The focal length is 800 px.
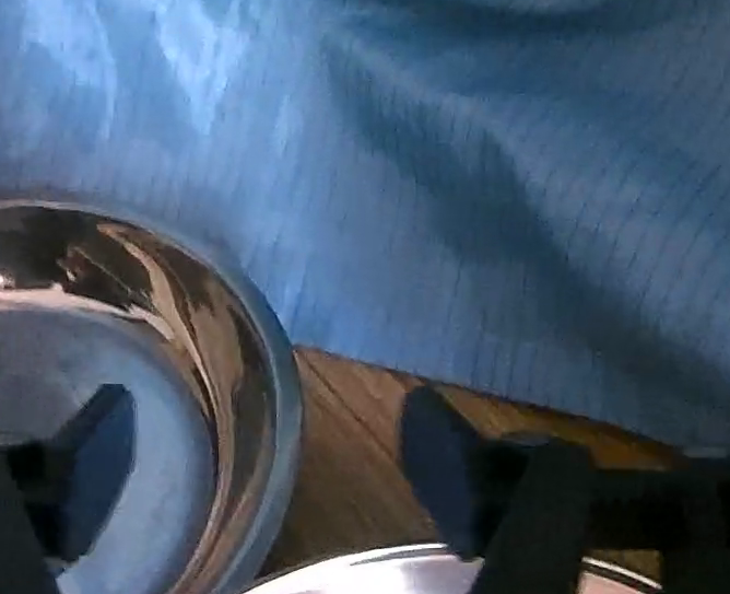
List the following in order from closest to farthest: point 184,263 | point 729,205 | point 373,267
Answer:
point 729,205
point 184,263
point 373,267

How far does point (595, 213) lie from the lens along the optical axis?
0.565 ft

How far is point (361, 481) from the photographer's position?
19.3cm

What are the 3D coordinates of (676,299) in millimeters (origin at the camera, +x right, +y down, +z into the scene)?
(63, 2, 154)

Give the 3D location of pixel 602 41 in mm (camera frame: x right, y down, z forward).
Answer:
(61, -63, 192)

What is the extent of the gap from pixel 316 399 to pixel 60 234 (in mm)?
80

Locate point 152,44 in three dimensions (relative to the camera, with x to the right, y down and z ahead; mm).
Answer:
(-61, -73, 223)

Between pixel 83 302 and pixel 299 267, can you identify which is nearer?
pixel 83 302

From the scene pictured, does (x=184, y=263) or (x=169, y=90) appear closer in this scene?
(x=184, y=263)

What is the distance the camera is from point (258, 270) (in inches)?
8.84

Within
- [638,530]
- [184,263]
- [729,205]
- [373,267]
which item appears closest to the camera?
[638,530]

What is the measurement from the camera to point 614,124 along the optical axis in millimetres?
185

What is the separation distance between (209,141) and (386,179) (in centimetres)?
5.7

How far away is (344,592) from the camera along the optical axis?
156 mm

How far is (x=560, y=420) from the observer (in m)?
0.206

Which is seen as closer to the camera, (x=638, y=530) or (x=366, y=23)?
(x=638, y=530)

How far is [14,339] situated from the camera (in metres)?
0.196

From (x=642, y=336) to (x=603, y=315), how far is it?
0.011 metres

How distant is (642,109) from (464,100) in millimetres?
44

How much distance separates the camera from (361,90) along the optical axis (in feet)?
0.680

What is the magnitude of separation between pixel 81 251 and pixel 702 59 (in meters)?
0.164

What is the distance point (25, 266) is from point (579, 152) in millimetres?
145

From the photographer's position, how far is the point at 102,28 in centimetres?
21.8
